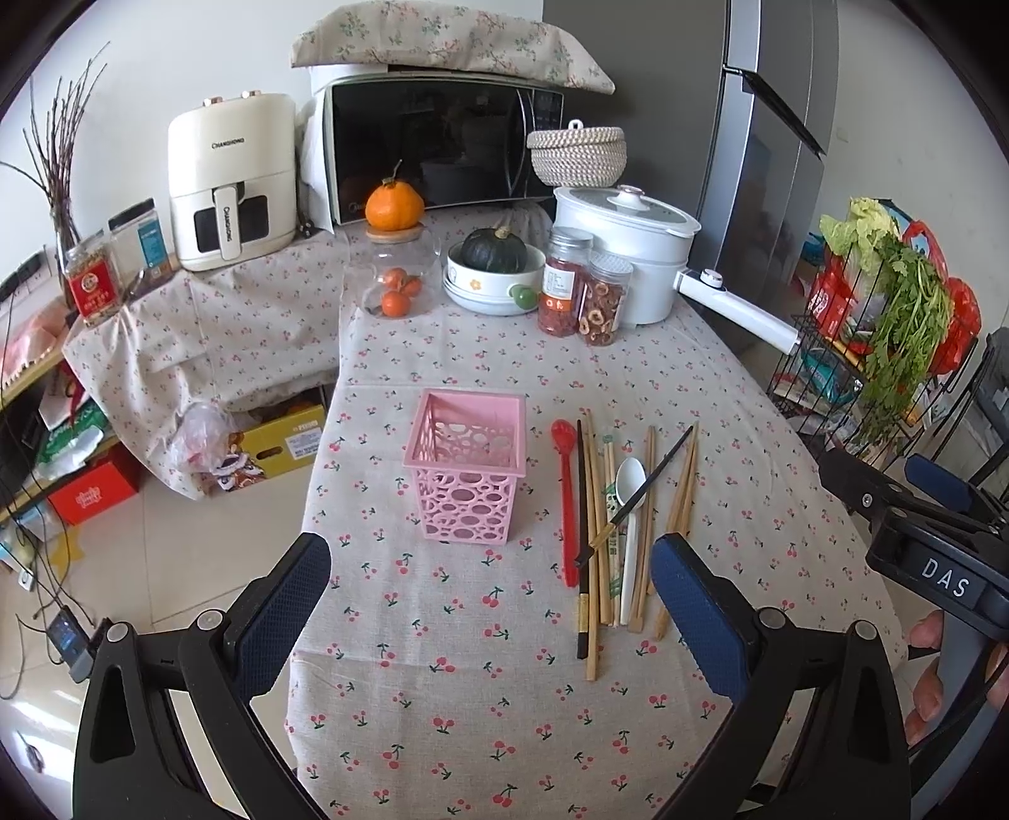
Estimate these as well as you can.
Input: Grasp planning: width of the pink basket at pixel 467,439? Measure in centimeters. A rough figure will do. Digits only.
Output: 8
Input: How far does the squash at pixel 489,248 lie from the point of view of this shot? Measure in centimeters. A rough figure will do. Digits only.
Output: 52
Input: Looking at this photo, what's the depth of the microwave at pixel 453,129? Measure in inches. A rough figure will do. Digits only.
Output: 20
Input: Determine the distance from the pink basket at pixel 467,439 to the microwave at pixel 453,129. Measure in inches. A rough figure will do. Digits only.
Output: 22
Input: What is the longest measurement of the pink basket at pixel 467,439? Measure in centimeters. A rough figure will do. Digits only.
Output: 12
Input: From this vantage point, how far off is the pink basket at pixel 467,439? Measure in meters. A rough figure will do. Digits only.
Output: 0.32
